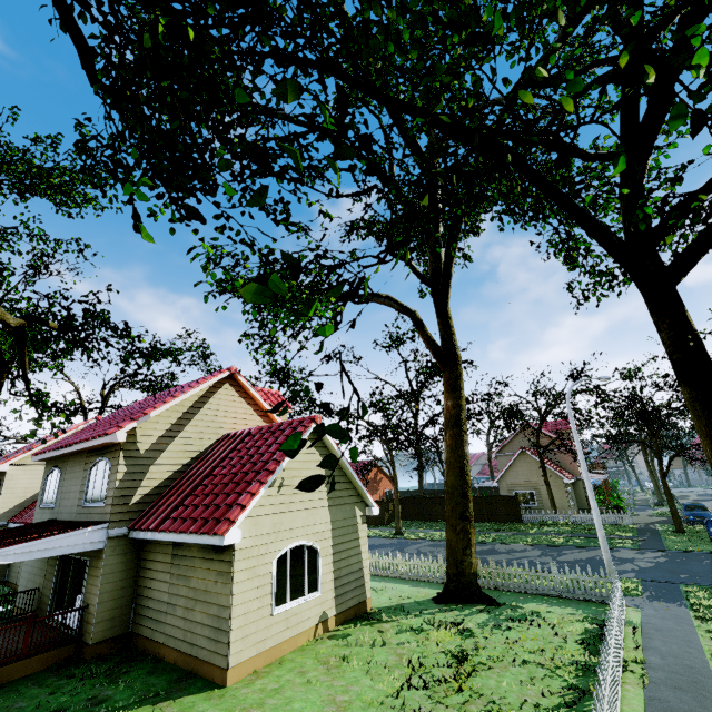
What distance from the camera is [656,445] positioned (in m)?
24.9

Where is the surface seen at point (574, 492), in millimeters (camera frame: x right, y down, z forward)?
(22490, 14021, 36625)

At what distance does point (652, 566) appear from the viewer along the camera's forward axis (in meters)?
16.7

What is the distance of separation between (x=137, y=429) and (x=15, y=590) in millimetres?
14678

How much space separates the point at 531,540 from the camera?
2456 cm

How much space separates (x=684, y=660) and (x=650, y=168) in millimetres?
16088

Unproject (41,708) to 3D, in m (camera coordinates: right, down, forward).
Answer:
(-7.06, 7.90, 7.99)

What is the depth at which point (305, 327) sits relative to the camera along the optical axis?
11273 millimetres

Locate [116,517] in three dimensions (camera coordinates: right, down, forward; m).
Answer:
(-7.78, 5.25, 11.55)

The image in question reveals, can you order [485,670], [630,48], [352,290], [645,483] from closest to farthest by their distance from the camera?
[352,290] → [630,48] → [485,670] → [645,483]

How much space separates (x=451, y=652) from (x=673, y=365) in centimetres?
877

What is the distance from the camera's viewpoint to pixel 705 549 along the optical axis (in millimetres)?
19188

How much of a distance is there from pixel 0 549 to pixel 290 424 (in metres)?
8.31

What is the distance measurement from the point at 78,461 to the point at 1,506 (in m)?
11.4

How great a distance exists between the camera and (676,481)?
2645 inches

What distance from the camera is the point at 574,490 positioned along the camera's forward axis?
36.7 metres

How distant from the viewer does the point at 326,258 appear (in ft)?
50.4

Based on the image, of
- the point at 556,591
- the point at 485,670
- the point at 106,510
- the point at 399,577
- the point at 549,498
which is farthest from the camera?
the point at 549,498

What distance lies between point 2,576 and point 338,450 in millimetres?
21423

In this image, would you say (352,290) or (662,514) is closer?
(352,290)

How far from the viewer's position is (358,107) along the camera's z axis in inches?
235

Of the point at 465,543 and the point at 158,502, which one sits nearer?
the point at 158,502

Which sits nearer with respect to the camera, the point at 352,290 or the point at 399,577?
the point at 352,290
